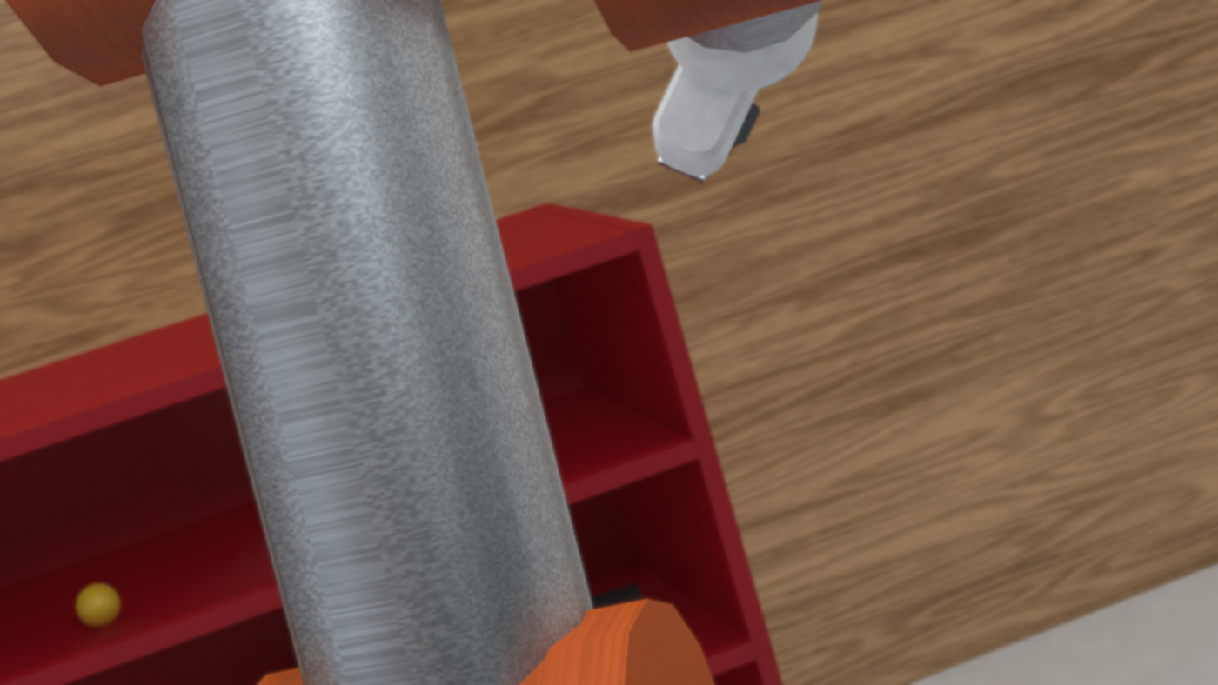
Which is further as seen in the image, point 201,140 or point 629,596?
point 629,596

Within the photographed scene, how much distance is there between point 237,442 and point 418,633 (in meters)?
1.38

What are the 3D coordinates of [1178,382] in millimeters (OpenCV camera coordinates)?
(724, 50, 2926)

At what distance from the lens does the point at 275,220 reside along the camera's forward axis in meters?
0.51

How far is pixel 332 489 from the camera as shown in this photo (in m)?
0.51

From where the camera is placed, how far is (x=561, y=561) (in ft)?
1.74

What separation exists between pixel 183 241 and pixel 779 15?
1.82 meters

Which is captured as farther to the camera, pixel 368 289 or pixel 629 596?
pixel 629 596

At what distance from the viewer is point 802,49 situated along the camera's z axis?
35.05 inches

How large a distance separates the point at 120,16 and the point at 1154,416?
8.336ft

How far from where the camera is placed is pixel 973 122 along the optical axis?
110.59 inches

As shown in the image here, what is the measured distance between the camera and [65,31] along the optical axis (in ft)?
1.71

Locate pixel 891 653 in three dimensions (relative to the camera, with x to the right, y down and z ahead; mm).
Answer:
(351, 386, 2857)

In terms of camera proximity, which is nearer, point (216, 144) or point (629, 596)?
point (216, 144)

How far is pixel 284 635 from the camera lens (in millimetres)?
1893

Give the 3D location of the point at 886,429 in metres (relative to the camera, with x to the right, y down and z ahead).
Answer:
(0.341, 0.107, 2.822)

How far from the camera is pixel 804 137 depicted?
9.025ft

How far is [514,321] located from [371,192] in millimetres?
51

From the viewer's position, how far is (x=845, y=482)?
9.233 ft

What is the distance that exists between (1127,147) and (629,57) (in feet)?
2.16
